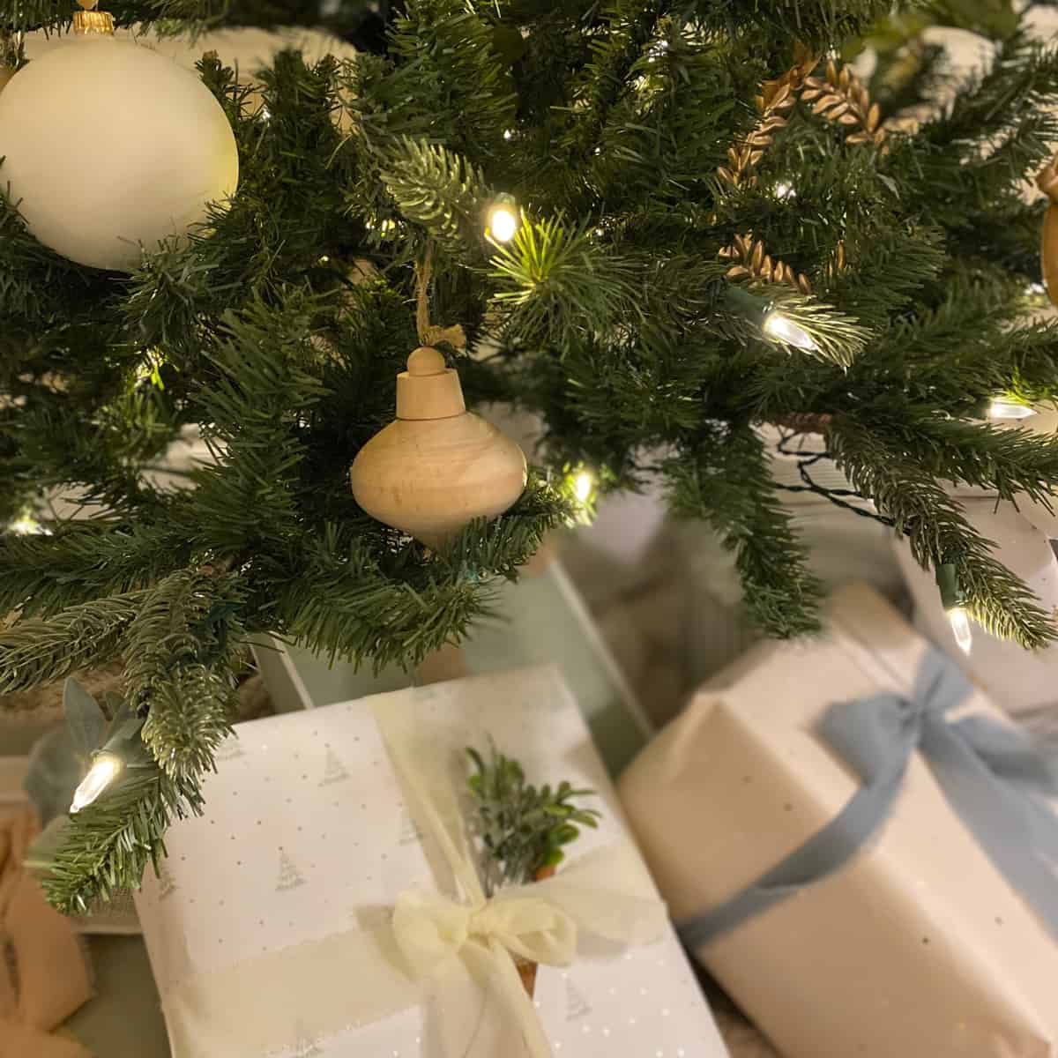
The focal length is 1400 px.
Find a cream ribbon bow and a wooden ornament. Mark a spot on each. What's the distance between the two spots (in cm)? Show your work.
Cream ribbon bow: pixel (481, 926), depth ≈ 76.5 cm
Wooden ornament: pixel (435, 458), depth ≈ 61.6 cm
Offset in the image plane ≈ 24.8 cm
Depth offset = 76.5 - 61.6 = 14.9 cm
Straight-line distance = sqrt(offset in the image plane^2 + depth offset^2) = sqrt(24.8^2 + 14.9^2) = 28.9 cm
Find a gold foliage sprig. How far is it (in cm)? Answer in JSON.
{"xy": [768, 121], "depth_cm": 67.1}
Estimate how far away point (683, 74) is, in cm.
60.1
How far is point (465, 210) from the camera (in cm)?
58.7
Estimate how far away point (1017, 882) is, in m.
0.838
